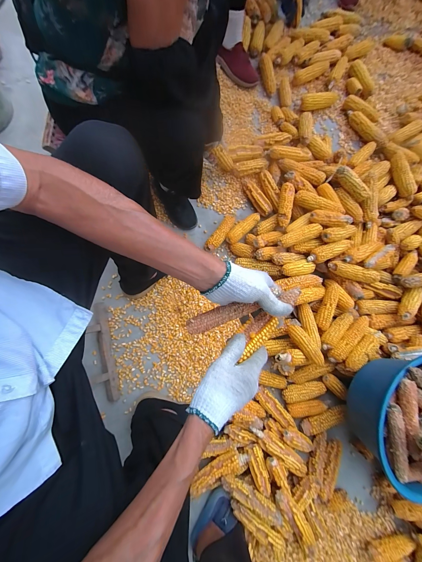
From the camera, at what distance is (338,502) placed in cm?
64.6

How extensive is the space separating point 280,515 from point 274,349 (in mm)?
411

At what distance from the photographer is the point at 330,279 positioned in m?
0.775

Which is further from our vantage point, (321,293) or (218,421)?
(321,293)

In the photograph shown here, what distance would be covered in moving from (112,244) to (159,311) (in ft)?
1.597

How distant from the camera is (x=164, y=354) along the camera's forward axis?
0.731 meters

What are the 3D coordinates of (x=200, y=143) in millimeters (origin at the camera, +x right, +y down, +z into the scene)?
(-22, -291, 472)

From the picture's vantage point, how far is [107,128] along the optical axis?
32.3 cm

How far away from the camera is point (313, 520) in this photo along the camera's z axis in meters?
0.622

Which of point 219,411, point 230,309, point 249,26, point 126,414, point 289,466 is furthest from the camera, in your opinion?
point 249,26

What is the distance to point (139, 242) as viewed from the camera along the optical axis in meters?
0.294

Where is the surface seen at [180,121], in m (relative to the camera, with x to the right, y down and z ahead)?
(-0.061, -0.324, 0.451)

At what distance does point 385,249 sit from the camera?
716 mm

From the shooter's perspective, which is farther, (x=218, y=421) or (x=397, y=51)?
(x=397, y=51)

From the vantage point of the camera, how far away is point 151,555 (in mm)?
226

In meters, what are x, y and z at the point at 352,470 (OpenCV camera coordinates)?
(0.438, 0.587, 0.687)

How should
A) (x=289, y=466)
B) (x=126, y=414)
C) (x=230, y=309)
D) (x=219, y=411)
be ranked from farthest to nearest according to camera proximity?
(x=126, y=414)
(x=289, y=466)
(x=230, y=309)
(x=219, y=411)

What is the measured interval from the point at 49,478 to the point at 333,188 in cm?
102.0

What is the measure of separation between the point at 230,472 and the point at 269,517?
128 mm

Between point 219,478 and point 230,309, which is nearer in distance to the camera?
point 230,309

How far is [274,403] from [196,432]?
484 millimetres

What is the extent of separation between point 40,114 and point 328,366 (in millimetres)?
1444

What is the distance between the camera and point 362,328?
69.3 cm
